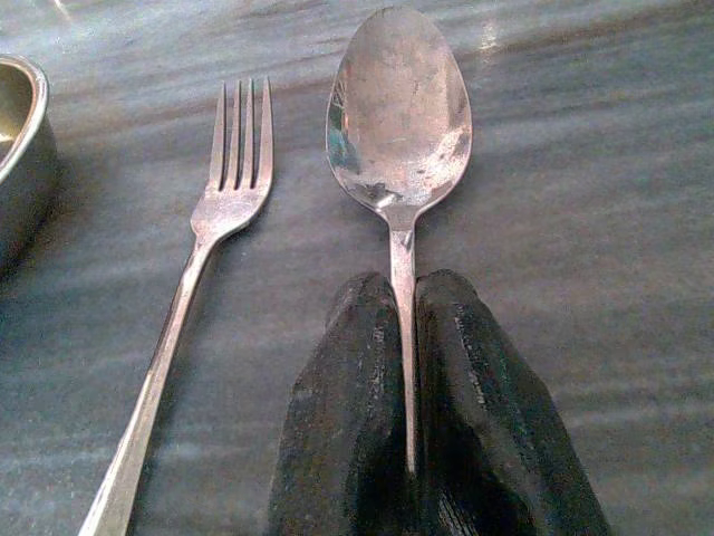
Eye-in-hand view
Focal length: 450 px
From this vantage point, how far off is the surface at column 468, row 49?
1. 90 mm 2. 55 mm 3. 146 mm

3.

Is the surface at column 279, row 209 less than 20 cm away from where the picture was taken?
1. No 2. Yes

2.

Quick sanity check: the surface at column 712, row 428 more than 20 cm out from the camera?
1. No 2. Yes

1.

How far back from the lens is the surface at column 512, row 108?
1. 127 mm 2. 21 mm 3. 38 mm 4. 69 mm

1.

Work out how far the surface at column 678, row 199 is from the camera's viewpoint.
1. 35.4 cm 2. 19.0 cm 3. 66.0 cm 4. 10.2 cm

4.

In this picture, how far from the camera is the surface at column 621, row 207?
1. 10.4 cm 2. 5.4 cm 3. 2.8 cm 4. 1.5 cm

1.

